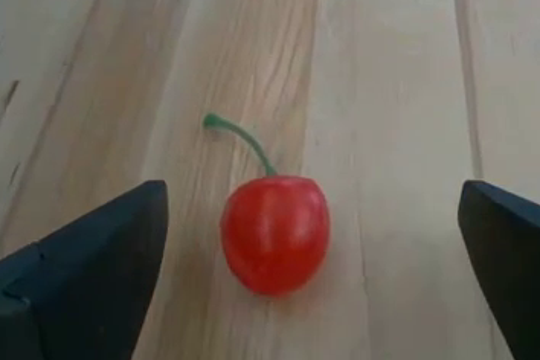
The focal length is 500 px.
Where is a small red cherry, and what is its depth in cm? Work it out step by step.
Pixel: (275, 232)
Edge pixels: (223, 209), (323, 194)
Apparent size = √((323 - 223)² + (209 - 194)²) = 101 px
True size ≈ 2.3 cm
Depth = focal length · true size / apparent size = 500 · 2.3 / 101 = 11.4 cm
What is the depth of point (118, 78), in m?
0.15
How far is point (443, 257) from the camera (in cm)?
11.5
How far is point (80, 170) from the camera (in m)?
0.14
